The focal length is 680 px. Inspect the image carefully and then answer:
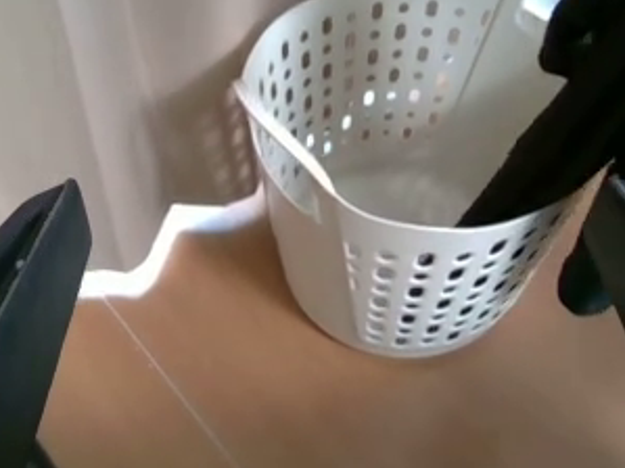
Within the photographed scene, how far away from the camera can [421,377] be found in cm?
83.7

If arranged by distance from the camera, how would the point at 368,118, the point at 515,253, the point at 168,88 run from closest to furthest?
the point at 515,253
the point at 168,88
the point at 368,118

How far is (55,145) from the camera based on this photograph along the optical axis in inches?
27.17

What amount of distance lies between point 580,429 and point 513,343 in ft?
0.41

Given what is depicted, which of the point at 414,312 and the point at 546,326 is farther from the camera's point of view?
the point at 546,326

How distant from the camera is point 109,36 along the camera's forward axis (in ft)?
2.19

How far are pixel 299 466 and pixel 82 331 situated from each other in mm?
325

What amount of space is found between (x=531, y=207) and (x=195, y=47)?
38.8 cm

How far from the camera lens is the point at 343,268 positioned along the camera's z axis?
2.149 feet

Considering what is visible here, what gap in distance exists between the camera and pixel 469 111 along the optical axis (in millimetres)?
916

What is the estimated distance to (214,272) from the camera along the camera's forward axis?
92.6cm

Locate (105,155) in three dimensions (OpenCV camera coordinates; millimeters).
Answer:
(-220, -84, 721)

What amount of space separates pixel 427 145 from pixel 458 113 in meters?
0.07

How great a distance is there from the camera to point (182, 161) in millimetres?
882

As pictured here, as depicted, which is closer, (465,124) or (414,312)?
(414,312)

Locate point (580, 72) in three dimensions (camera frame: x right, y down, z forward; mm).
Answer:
(197, -120, 510)

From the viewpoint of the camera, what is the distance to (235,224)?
975mm

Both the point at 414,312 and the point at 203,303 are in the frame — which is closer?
the point at 414,312

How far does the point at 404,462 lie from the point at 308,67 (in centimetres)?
47.2

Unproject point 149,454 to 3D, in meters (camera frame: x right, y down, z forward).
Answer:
(-0.185, 0.249, 0.771)

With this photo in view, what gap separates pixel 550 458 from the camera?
30.68 inches

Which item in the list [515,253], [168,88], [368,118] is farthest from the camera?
[368,118]

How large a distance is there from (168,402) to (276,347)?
147 mm
